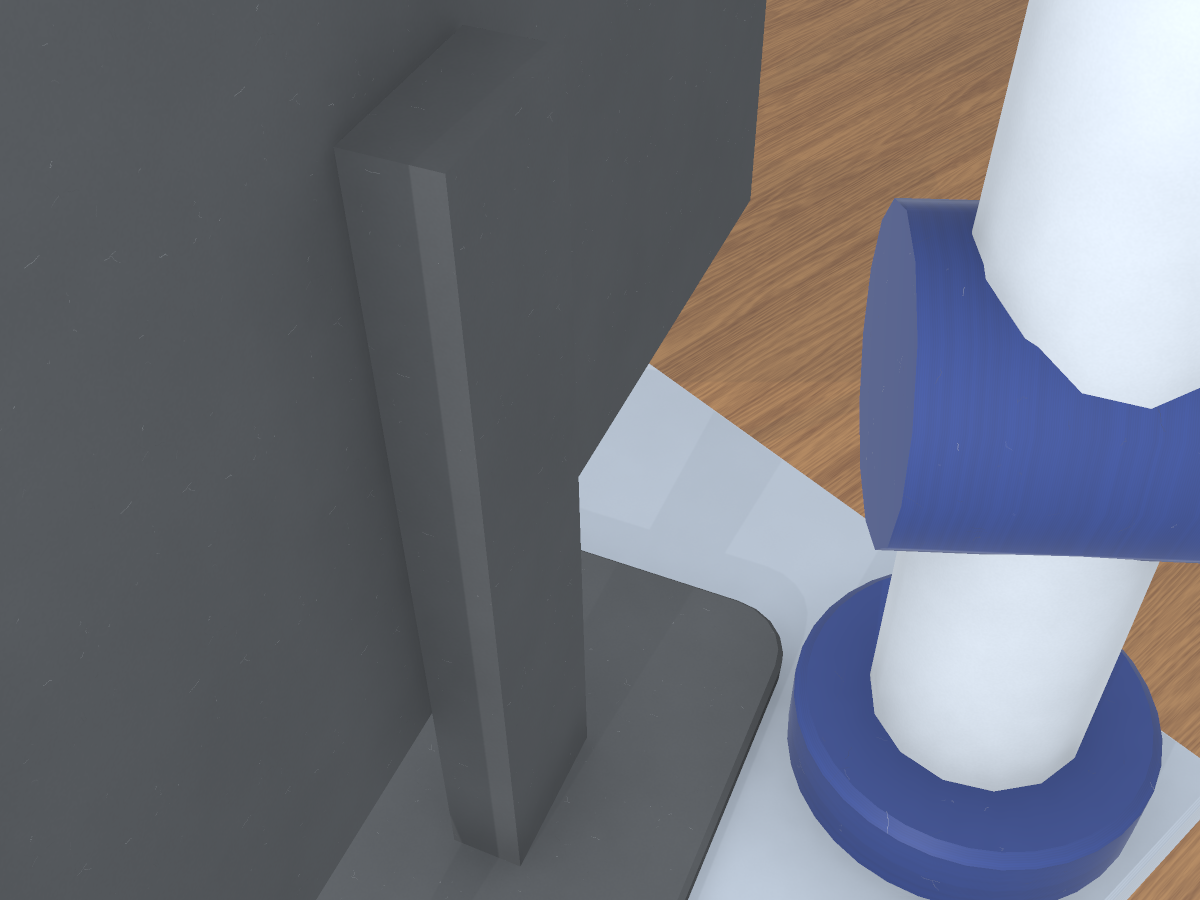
- The surface at (565, 154) or the surface at (883, 101): which one is nearer the camera?
A. the surface at (883, 101)
B. the surface at (565, 154)
- B
- Now determine: the surface at (6, 503) or the surface at (896, 711), which is farther from the camera?
A. the surface at (896, 711)
B. the surface at (6, 503)
- A
- is the surface at (336, 119) further away than 0.1 meters from cam
A. No
B. Yes
- B
